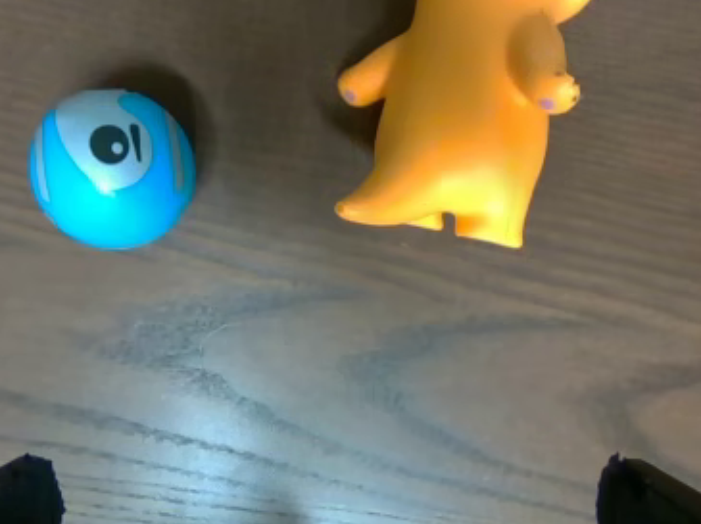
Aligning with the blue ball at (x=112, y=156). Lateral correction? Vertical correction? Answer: left 7.0 cm, up 1.5 cm
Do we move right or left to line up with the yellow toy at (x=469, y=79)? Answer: right
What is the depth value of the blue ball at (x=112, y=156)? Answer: about 20.7 cm
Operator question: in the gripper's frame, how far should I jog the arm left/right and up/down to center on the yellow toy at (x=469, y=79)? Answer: right 4.9 cm, up 3.8 cm
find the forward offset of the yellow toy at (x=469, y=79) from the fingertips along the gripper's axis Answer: about 14.6 cm
